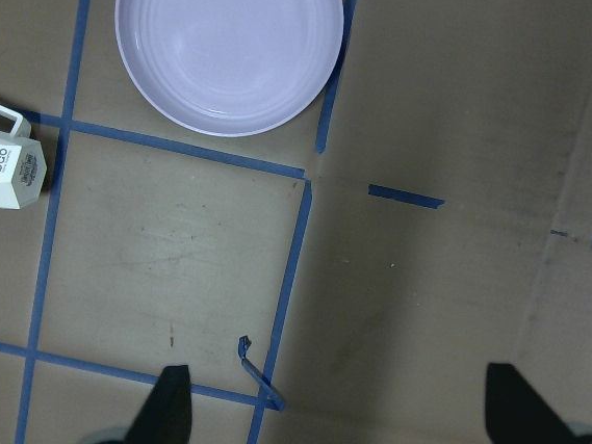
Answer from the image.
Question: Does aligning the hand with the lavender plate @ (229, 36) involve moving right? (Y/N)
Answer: N

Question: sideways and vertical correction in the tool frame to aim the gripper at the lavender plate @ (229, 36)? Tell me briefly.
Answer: Move 80 millimeters left and 173 millimeters up.

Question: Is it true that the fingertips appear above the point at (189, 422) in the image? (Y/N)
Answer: Y.

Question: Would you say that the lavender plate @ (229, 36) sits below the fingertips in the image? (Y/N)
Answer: N.

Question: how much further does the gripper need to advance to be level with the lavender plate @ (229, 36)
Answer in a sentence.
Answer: The forward distance from the fingertips along the approach axis to the lavender plate @ (229, 36) is 300 millimeters.

